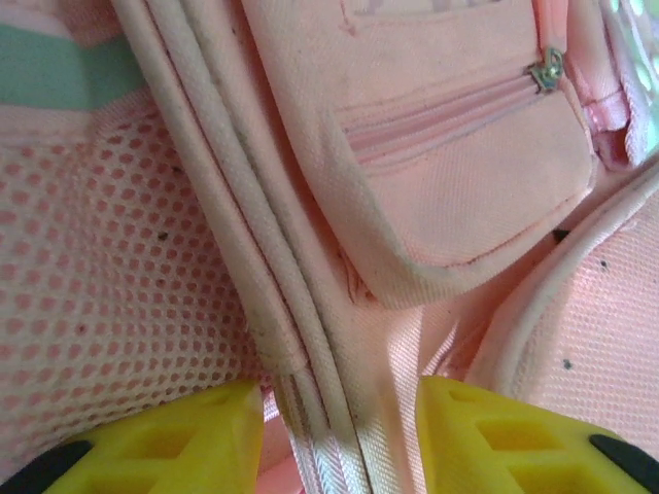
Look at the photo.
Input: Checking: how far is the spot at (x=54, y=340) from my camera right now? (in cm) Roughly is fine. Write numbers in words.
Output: Six centimetres
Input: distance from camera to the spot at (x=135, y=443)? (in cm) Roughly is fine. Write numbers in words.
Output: Seven centimetres
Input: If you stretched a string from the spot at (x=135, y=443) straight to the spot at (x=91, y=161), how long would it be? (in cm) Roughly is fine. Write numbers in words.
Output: Five centimetres
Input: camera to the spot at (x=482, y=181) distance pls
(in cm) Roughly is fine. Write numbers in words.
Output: Eleven centimetres
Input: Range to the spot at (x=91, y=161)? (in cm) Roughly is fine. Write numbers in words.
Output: Seven centimetres
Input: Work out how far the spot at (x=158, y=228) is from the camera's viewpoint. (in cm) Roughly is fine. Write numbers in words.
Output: Eight centimetres
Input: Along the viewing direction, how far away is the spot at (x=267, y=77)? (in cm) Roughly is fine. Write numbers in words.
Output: Eight centimetres
